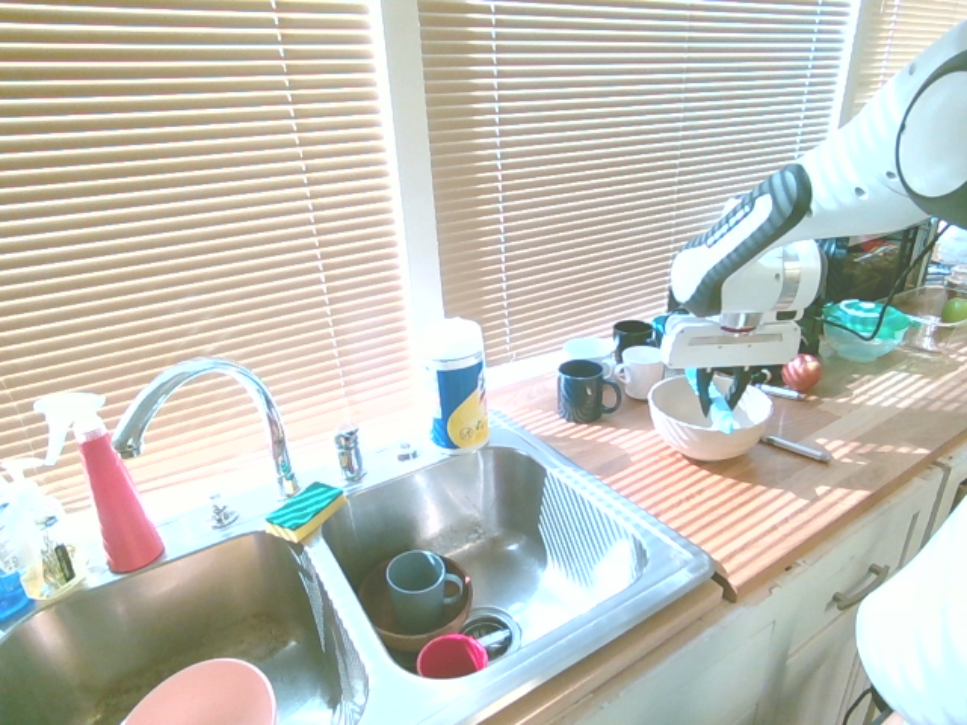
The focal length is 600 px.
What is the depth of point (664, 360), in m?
0.892
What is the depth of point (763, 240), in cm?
59.2
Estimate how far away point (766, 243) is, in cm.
59.7
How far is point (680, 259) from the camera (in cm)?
73.3
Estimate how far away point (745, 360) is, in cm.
88.9
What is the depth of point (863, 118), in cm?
49.6
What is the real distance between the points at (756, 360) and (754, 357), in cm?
0.6
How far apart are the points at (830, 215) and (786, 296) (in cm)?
19.0
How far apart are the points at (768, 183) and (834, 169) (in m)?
0.063
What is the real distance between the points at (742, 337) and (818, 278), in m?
0.182
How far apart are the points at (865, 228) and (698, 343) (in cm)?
35.2
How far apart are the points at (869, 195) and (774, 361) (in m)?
0.426
